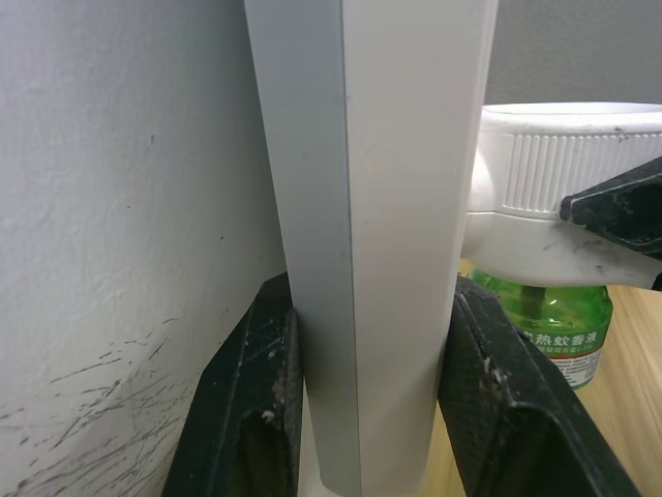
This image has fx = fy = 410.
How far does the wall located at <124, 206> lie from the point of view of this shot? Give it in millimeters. 75 mm or so.
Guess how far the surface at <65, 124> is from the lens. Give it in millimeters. The depth is 64 mm.
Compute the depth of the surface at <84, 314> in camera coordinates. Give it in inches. It's 2.8 in away.
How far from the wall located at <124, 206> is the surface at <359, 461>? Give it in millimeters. It comes to 71 mm.
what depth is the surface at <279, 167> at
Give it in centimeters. I'd estimate 6.1 cm.
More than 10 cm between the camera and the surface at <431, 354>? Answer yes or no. No.
